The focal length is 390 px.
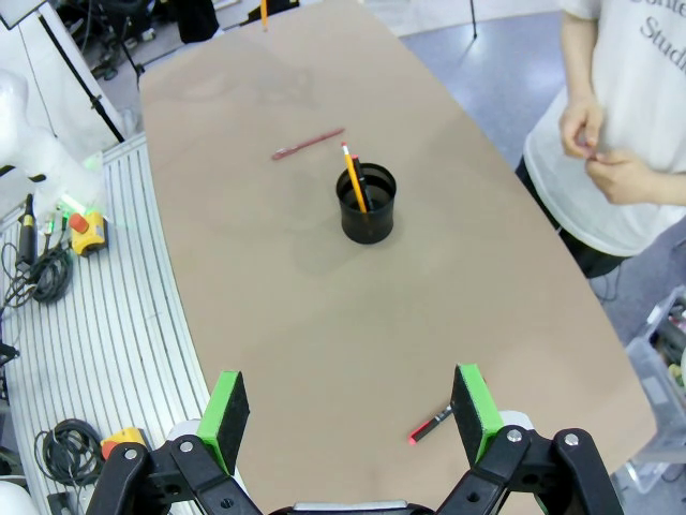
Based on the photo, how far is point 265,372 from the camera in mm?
534

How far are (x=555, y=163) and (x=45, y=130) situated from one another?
1.083 m

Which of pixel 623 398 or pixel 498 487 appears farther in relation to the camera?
pixel 623 398

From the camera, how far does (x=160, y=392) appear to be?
26.06 inches

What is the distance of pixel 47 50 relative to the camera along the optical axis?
2.404 feet

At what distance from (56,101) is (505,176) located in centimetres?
120.6

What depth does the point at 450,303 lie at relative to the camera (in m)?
0.553

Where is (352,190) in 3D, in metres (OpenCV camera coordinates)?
(0.014, -0.114, 0.569)

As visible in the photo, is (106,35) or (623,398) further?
(106,35)

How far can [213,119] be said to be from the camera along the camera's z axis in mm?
726

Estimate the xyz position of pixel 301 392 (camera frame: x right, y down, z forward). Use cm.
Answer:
(-5.7, 17.3, 52.1)

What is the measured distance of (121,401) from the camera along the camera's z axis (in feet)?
2.153

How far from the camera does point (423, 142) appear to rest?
0.666 metres

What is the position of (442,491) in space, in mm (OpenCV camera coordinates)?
(134, 302, 453)

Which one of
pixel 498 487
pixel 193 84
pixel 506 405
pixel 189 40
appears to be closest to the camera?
pixel 498 487

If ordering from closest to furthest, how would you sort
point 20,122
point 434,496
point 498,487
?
1. point 498,487
2. point 434,496
3. point 20,122

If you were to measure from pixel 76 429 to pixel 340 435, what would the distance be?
0.552 metres

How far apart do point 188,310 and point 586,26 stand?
0.836 metres

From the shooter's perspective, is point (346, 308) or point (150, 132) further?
point (150, 132)

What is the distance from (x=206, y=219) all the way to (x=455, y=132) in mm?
473

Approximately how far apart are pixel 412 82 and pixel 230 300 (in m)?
0.553

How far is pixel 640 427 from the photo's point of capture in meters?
0.448

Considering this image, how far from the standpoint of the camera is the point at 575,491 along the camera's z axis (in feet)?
0.230
